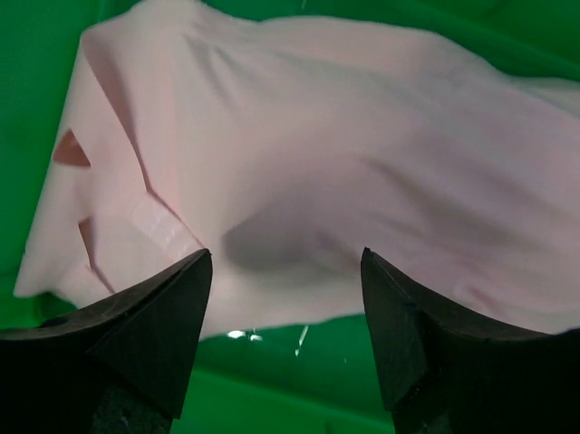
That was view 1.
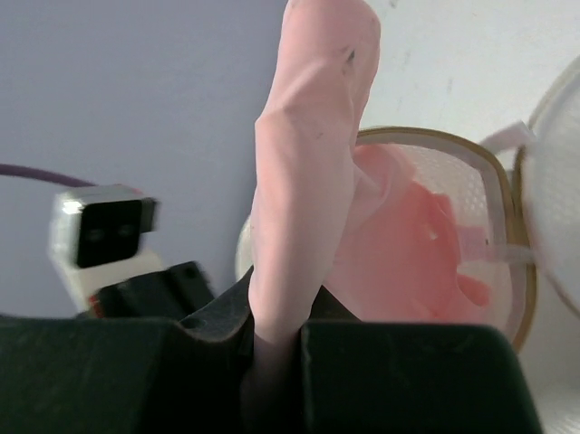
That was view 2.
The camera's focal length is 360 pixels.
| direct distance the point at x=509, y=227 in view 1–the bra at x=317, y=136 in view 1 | 10.1 centimeters. |
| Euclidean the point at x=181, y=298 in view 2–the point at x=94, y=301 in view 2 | 4.3 centimeters. |
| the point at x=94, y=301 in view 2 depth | 18.5 centimeters. |
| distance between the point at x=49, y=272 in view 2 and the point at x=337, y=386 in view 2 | 65.6 centimeters. |
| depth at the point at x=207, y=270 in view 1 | 14.2 centimeters. |
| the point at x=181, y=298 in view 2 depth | 20.0 centimeters. |
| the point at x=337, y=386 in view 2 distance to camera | 3.0 centimeters. |
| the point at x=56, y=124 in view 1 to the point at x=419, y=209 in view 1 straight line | 17.3 centimeters. |
